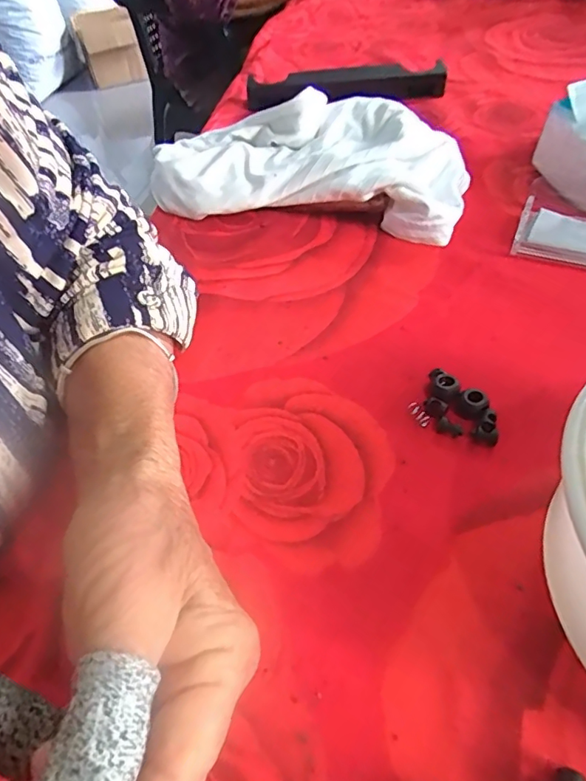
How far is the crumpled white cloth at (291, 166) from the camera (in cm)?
39.4
